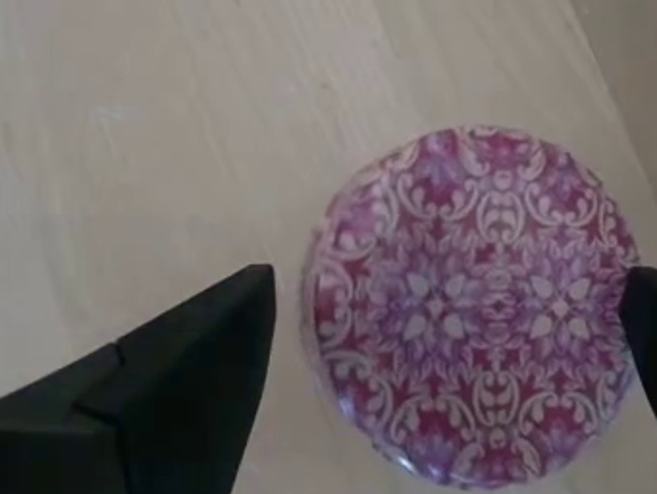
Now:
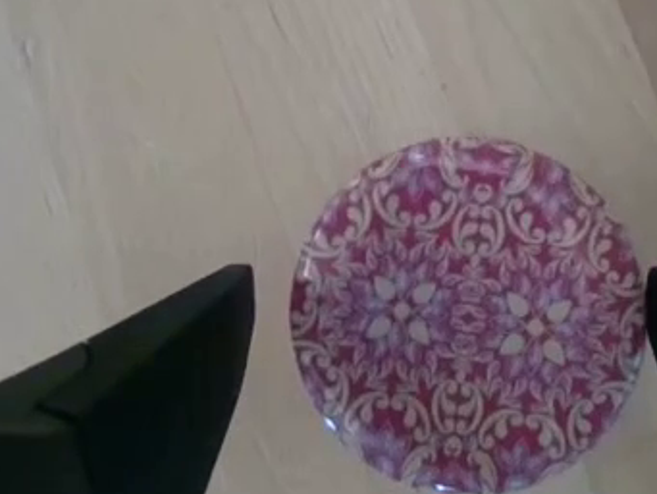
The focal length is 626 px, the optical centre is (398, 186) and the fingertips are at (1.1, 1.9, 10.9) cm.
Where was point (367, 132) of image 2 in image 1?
[329, 109]
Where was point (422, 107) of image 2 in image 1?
[384, 84]
